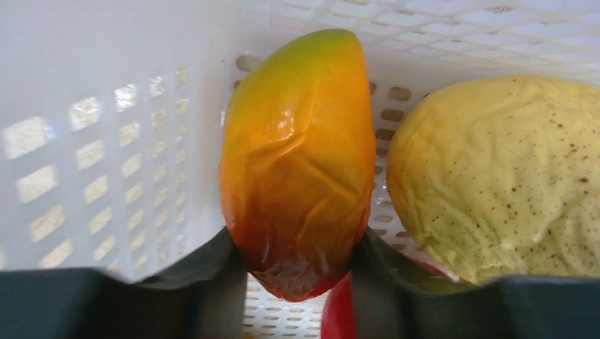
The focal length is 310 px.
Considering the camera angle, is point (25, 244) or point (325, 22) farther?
point (25, 244)

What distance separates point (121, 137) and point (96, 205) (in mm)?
45

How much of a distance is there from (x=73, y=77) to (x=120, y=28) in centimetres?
3.0

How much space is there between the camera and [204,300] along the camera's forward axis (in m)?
0.068

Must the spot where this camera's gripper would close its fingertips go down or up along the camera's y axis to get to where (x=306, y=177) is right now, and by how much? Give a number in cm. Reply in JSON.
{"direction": "up", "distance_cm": 2.5}

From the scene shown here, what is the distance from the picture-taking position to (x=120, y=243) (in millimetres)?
171

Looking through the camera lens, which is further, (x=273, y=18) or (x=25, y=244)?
(x=25, y=244)

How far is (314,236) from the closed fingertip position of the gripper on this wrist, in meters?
0.053

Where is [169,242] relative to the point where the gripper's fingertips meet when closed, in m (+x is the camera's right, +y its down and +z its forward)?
(-0.075, 0.013, 0.025)

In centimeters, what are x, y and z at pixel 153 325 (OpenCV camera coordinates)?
(-2.5, 2.5, 5.1)

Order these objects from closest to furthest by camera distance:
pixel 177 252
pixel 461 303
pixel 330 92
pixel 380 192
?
pixel 461 303 → pixel 330 92 → pixel 380 192 → pixel 177 252

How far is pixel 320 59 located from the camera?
3.32 inches

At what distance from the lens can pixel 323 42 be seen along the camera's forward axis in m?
0.087

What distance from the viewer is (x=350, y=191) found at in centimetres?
9.1

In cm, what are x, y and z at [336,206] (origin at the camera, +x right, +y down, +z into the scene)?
(0.9, 1.0, 9.1)

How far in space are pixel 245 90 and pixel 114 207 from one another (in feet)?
0.377

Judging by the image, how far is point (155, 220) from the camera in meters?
0.164

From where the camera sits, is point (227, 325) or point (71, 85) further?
point (71, 85)

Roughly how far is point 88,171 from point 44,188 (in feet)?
0.083

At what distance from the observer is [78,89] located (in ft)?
0.411

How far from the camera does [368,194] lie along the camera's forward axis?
98 millimetres

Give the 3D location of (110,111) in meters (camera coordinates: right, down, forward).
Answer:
(-0.084, -0.027, 0.131)

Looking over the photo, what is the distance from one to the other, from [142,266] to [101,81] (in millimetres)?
110

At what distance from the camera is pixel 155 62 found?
0.122m

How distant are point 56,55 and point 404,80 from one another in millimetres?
137

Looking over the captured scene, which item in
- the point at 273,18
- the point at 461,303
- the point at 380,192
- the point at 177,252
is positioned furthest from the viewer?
the point at 177,252

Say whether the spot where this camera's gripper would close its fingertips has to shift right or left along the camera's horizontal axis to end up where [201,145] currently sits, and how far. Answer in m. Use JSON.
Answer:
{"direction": "left", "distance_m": 0.046}
